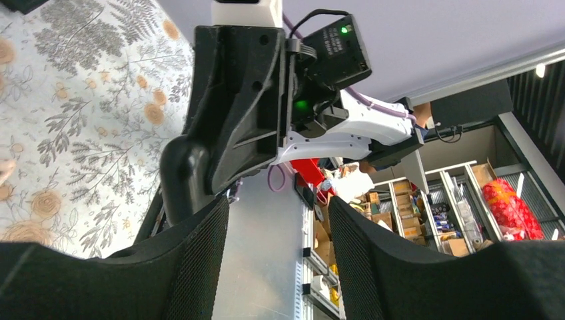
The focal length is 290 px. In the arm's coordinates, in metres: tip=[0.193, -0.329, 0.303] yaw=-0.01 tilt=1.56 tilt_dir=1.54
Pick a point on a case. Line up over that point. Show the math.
Case: pixel (185, 175)
Where the gripper would land: (0, 278)
Error right in the picture ≈ -0.023 m (measured parallel to the ground, though from here the point appears right of the landing spot)
Error up in the picture ≈ 0.016 m
Picture right, in the arm's axes = (cos(yaw), sin(yaw)) = (cos(-0.01), sin(-0.01)) = (1.000, -0.010)
Picture up, in the arm's axes = (-sin(yaw), cos(yaw)) = (0.010, 1.000)
Move = error right × picture right + error up × picture up = -0.023 × (1.000, -0.010) + 0.016 × (0.010, 1.000) = (-0.023, 0.016) m
Goal = tip + move = (0.193, -0.329) + (-0.023, 0.016) = (0.170, -0.313) m
Length of the move = √((-0.023)² + 0.016²) = 0.028 m
Lined up before moving (within 0.02 m)? 0.028 ≥ 0.02, so no
